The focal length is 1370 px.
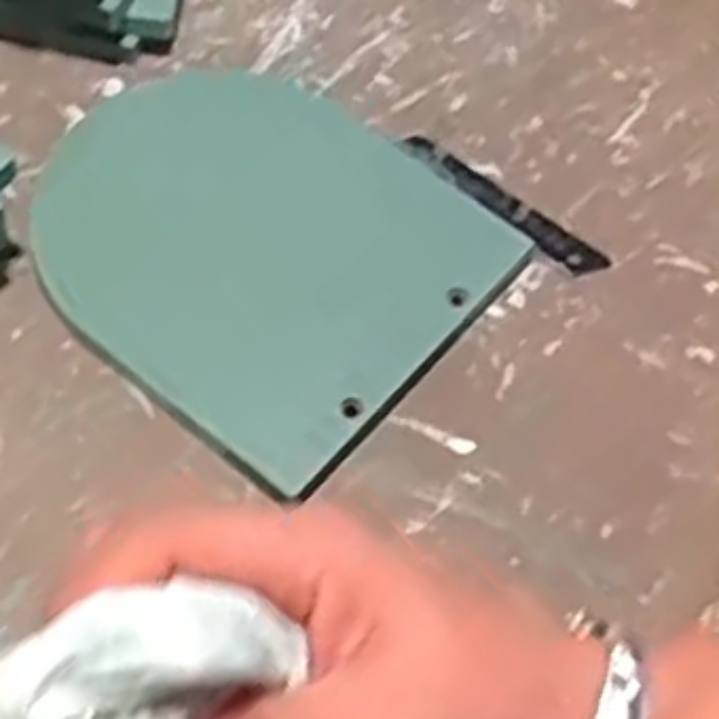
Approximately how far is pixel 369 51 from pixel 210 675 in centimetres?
41.3

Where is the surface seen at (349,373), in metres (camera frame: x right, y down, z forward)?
(-0.004, 0.005, 0.518)

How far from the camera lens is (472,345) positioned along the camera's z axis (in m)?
0.542

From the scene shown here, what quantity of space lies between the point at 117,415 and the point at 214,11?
213mm

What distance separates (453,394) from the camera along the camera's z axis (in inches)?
20.93

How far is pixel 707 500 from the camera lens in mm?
521

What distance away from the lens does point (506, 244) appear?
558mm

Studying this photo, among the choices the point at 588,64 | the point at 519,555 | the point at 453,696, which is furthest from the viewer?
the point at 588,64

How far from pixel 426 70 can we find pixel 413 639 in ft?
1.205

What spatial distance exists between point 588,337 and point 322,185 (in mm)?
122

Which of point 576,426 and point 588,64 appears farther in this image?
point 588,64

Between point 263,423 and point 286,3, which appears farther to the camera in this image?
point 286,3

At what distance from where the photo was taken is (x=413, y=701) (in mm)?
291

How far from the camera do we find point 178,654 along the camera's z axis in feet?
0.822

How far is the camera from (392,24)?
2.052 ft

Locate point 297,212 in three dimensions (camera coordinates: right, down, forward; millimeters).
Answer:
(-26, -59, 553)

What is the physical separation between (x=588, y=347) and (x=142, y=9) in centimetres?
23.8

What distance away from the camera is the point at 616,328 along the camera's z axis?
0.554m

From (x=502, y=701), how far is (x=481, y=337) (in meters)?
0.260

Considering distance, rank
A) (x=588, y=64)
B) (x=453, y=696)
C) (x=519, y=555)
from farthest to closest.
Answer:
(x=588, y=64) > (x=519, y=555) > (x=453, y=696)

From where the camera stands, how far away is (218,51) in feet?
2.003

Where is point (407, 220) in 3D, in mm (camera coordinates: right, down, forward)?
(19, -56, 562)
